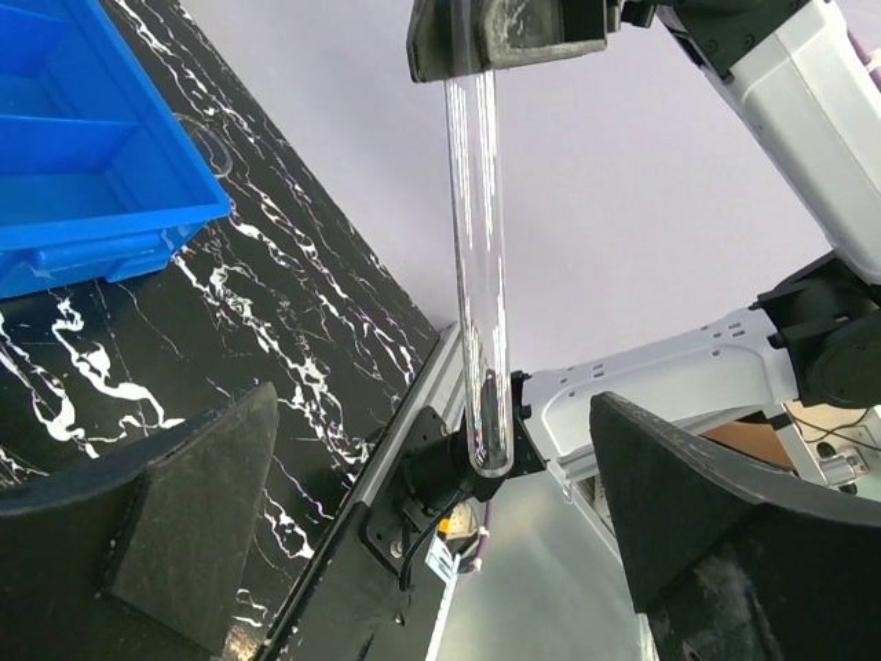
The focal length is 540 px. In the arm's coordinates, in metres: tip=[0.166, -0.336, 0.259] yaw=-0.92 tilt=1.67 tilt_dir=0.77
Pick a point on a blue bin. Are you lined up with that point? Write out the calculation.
Blue bin: at (108, 186)
Where the gripper would land if it went straight down: (41, 631)
Error right in the image: about -0.114 m, ignoring height (the point only appears right of the landing spot because of the viewpoint)
Error up in the image: about 0.276 m
Image right, in the arm's axes = (cos(yaw), sin(yaw)) = (cos(-0.92), sin(-0.92)) = (0.606, -0.796)
Image up, in the arm's axes = (-sin(yaw), cos(yaw)) = (0.796, 0.606)
Move = error right * image right + error up * image up = -0.114 * (0.606, -0.796) + 0.276 * (0.796, 0.606) = (0.151, 0.258) m
New position = tip + move = (0.166, -0.336) + (0.151, 0.258) = (0.317, -0.078) m
Length of the move = sqrt(0.151^2 + 0.258^2) = 0.299 m
Lined up (within 0.02 m)? 0.299 >= 0.02, so no
